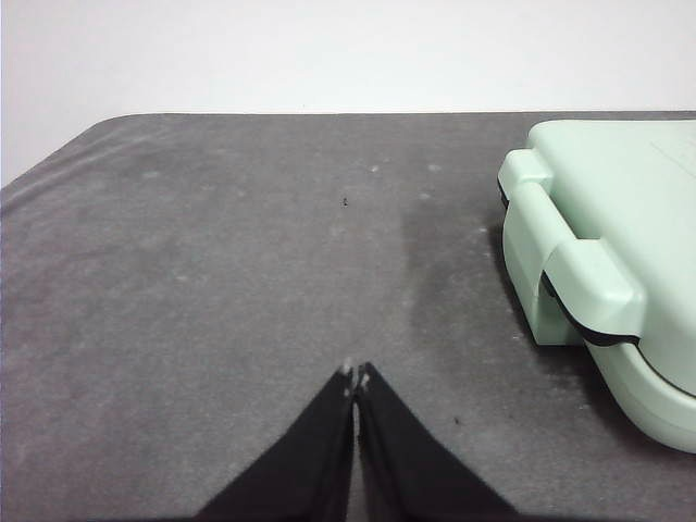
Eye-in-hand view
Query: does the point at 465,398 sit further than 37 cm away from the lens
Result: no
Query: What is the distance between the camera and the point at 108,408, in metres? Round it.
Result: 0.26 m
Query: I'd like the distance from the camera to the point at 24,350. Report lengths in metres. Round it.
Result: 0.30 m
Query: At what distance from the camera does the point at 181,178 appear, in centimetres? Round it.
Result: 51 cm
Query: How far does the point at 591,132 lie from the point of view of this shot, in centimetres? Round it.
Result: 35 cm
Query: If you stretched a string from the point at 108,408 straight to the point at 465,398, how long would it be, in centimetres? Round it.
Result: 19 cm
